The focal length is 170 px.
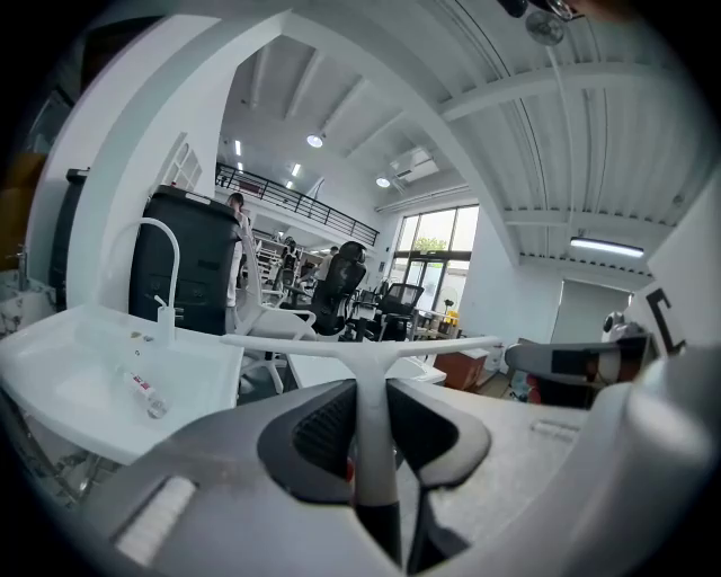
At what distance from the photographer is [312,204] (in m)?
5.508

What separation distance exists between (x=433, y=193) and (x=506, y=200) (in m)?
3.400

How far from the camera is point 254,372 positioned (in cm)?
99.6

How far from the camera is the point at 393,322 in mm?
1589

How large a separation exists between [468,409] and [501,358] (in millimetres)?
4287

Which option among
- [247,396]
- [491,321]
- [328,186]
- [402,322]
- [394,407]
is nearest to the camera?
[394,407]

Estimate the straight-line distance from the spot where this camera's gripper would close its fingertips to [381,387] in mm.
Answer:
12

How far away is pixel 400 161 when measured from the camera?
14.587ft

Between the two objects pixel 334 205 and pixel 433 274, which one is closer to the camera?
pixel 433 274

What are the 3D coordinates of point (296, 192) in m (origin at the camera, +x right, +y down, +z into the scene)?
(-2.262, -3.402, 5.065)

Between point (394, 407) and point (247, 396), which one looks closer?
point (394, 407)

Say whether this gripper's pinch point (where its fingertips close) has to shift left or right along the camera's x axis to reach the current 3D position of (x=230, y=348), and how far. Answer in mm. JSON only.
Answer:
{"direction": "left", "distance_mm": 436}

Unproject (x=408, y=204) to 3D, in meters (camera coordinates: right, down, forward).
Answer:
(1.626, -3.205, 5.694)

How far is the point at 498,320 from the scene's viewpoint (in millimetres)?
3304

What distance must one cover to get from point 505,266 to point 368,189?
551.2cm

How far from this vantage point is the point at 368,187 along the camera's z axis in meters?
6.158

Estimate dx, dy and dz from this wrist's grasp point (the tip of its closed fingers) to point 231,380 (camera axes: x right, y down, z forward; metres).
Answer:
(-0.332, 0.162, 0.218)

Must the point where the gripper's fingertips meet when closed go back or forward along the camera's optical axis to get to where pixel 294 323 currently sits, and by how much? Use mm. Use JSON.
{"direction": "forward", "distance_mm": 823}

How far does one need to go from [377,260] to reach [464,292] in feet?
11.982

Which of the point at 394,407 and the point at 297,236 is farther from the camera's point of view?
the point at 297,236

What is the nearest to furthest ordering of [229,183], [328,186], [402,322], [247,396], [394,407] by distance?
[394,407]
[247,396]
[402,322]
[229,183]
[328,186]

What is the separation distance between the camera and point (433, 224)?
5.386 metres

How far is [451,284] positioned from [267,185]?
21.591ft

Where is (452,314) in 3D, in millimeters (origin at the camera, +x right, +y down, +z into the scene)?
(2236, 572, 4001)

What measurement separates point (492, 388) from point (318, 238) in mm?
6363

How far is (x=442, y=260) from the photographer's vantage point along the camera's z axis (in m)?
4.935

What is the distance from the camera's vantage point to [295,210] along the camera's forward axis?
17.301ft
